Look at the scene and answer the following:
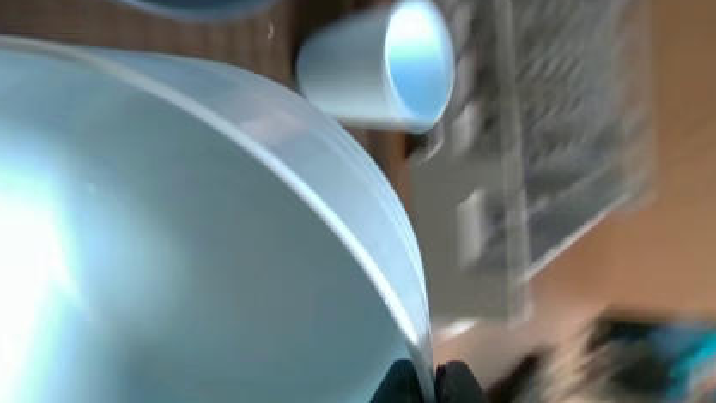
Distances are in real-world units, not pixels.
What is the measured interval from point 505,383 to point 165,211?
0.609 m

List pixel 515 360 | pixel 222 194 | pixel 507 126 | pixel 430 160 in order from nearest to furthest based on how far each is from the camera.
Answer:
pixel 222 194
pixel 507 126
pixel 430 160
pixel 515 360

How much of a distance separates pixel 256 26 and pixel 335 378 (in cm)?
26.8

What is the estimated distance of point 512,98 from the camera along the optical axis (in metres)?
0.417

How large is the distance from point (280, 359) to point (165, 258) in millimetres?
38

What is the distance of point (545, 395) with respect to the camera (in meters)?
0.764

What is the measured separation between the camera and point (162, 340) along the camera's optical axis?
0.150 metres

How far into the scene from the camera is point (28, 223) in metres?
0.131

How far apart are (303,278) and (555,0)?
27.33 inches

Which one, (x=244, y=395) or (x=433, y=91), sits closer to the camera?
(x=244, y=395)

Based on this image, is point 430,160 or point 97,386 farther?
point 430,160

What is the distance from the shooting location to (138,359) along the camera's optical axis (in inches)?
5.91

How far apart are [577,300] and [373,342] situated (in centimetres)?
83.5

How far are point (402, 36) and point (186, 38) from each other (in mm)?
137

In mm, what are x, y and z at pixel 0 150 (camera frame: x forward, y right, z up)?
(119, -70, 10)

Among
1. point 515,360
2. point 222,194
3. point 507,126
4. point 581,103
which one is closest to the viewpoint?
point 222,194

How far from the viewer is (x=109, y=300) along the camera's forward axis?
146 mm

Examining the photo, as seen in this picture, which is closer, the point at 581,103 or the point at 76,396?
the point at 76,396

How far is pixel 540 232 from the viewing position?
572mm

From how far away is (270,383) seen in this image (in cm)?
14.6

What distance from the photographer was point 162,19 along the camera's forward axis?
0.304 metres

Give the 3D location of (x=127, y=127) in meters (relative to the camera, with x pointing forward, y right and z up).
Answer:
(0.122, -0.048, 0.016)

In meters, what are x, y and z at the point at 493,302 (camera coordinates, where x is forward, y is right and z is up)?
(0.455, 0.113, -0.084)
